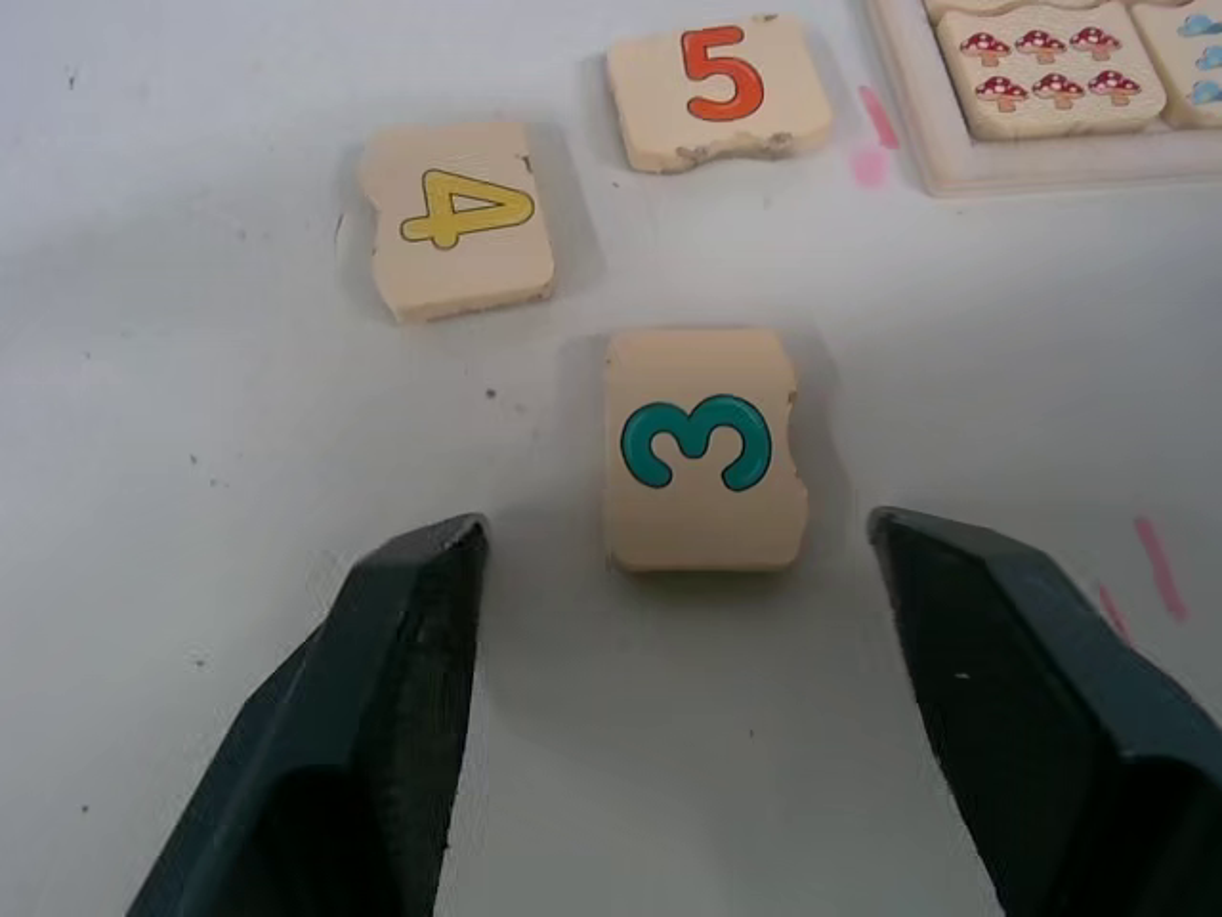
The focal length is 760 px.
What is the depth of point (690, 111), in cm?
13.0
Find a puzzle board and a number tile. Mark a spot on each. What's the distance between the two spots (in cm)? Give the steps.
Puzzle board: pixel (957, 163), depth ≈ 13.2 cm
Number tile: pixel (464, 247), depth ≈ 12.0 cm
Gap across the image ≈ 8.6 cm
Depth gap = 13.2 - 12.0 = 1.2 cm
Total distance = √(gap across the image² + depth gap²) = √(8.6² + 1.2²) = 8.7 cm
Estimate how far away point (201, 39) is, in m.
0.14
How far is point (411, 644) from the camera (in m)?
0.07
